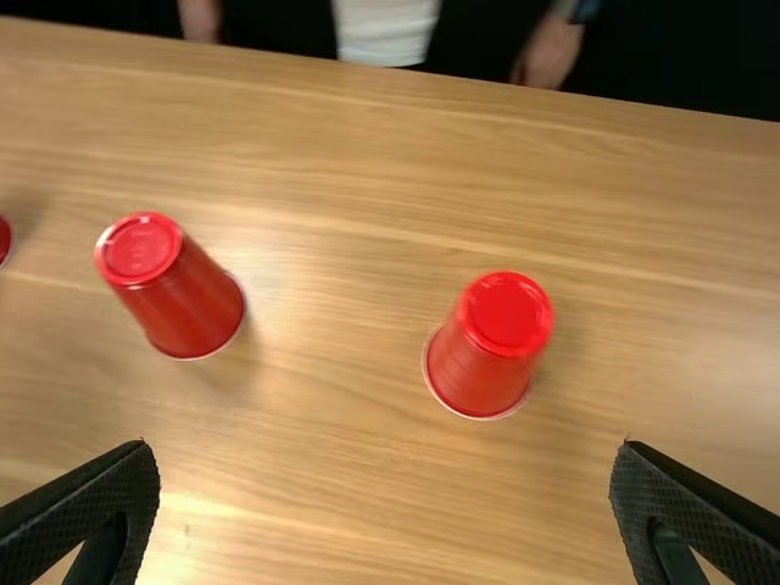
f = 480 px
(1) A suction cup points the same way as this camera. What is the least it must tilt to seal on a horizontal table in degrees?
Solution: 26
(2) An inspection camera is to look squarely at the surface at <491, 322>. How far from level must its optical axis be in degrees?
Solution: 89
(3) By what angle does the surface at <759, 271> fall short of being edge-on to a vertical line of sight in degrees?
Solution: 90
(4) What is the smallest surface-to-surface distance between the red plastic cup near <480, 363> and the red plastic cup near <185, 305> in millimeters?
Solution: 165
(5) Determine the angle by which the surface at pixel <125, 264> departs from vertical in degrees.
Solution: 89
